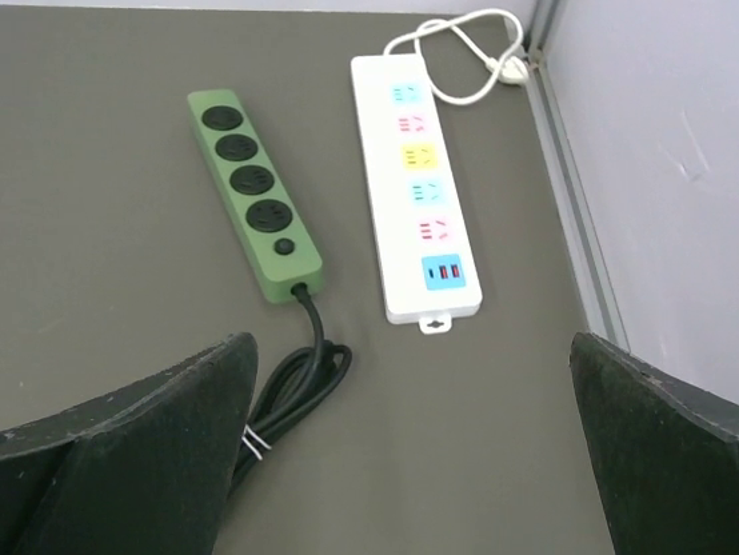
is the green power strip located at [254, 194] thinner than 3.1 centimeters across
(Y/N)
N
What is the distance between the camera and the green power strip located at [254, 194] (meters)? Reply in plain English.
The green power strip located at [254, 194] lies at roughly 0.435 meters from the camera.
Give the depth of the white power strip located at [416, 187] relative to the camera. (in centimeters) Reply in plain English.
The depth of the white power strip located at [416, 187] is 48.0 centimeters.
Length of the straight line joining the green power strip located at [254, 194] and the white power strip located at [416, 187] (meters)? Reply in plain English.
Taking depth into account, the green power strip located at [254, 194] and the white power strip located at [416, 187] are 0.143 meters apart.
